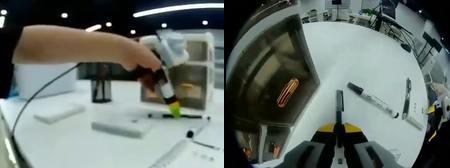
Pixel (x=199, y=60) is how far from pixel (x=206, y=127)? Use cm.
about 19 cm
How much farther off is pixel (x=206, y=127) than pixel (x=48, y=160)? Use cm.
about 8 cm
Compute the depth of pixel (x=199, y=60) in camera coordinates. Use cm.
about 36 cm
How distant is pixel (x=165, y=5) from pixel (x=88, y=55)? Use cm.
about 423 cm
